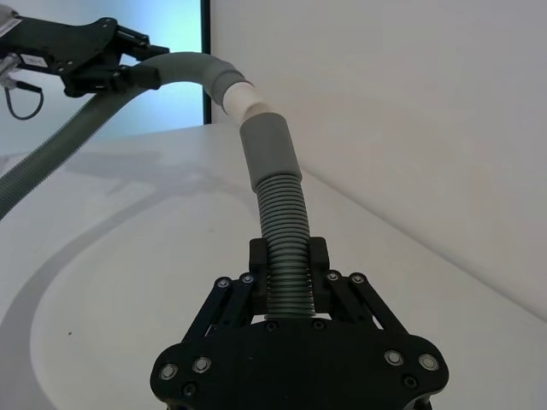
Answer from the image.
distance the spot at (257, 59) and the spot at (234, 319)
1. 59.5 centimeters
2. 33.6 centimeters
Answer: 1
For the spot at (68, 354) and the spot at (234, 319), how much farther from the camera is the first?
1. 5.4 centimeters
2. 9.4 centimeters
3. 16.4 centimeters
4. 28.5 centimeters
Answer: 3
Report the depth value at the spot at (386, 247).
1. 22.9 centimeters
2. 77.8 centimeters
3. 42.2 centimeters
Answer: 3
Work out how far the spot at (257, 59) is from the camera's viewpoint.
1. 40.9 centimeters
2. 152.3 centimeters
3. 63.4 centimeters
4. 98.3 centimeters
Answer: 3
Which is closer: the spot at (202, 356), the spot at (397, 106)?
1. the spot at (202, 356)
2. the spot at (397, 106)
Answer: 1
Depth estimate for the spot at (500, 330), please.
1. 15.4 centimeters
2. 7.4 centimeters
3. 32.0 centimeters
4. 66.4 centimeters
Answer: 3
